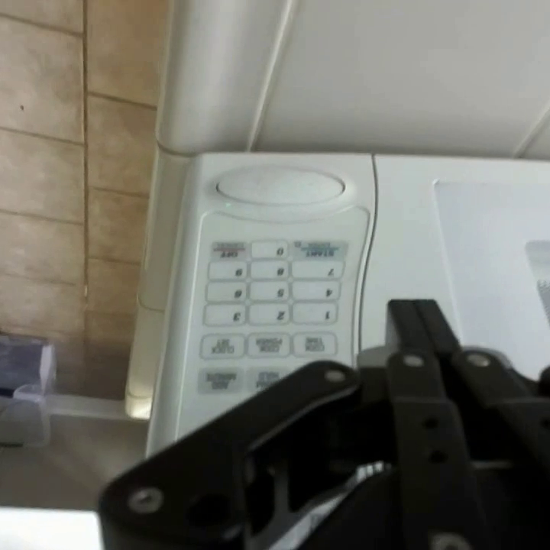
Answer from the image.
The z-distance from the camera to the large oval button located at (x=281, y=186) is 28.2 cm.
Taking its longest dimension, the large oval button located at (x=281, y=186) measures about 6.5 cm.
